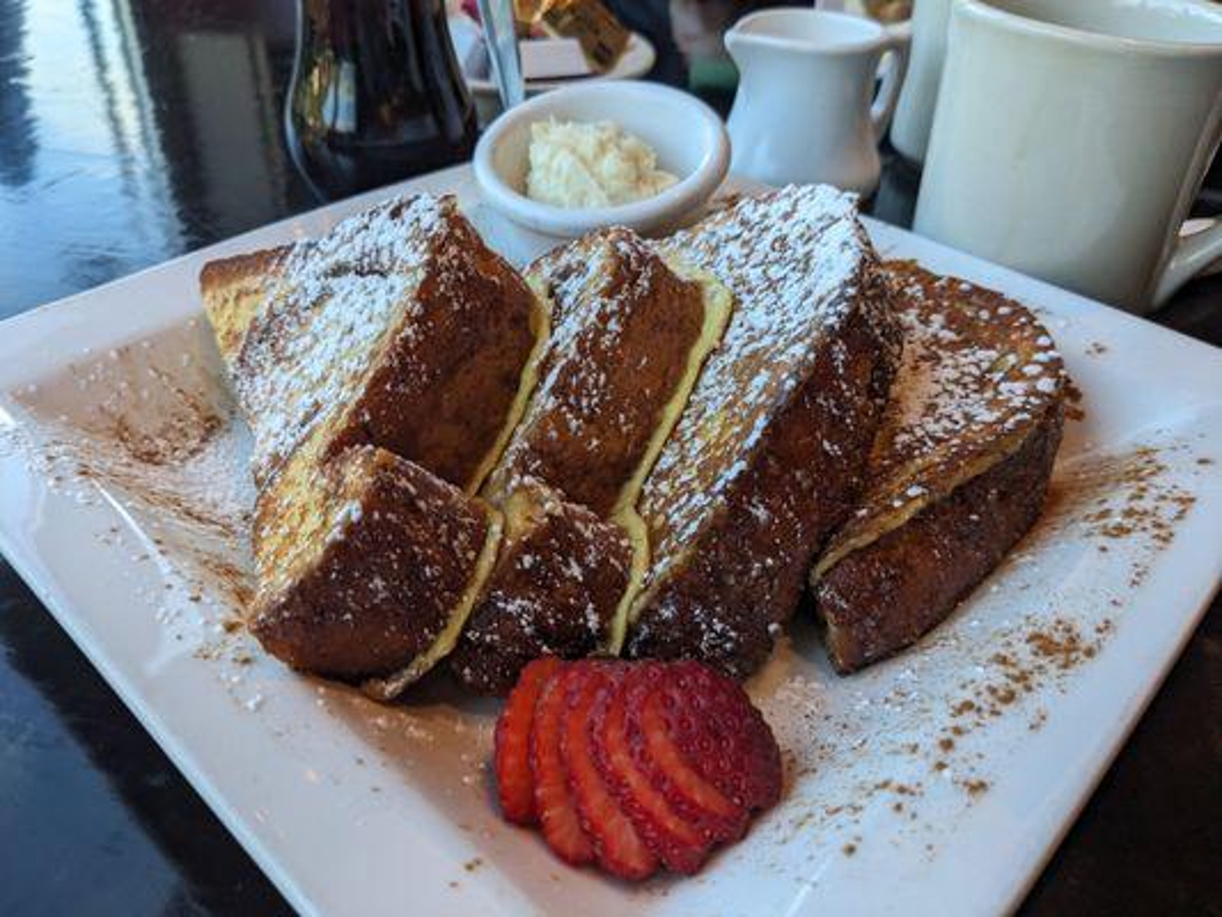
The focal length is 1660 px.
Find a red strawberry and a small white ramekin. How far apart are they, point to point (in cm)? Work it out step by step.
Red strawberry: pixel (592, 785), depth ≈ 32.7 cm
Small white ramekin: pixel (640, 118), depth ≈ 51.0 cm
Gap across the image ≈ 16.9 cm
Depth gap = 51.0 − 32.7 = 18.3 cm
Straight-line distance = √(gap across the image² + depth gap²) = √(16.9² + 18.3²) = 24.9 cm
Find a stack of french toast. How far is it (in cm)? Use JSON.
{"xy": [620, 441], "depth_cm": 38.4}
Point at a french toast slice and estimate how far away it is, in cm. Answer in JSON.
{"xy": [764, 425], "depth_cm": 36.1}
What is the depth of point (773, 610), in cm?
36.2
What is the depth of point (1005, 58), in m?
0.44
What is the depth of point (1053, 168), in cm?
45.0
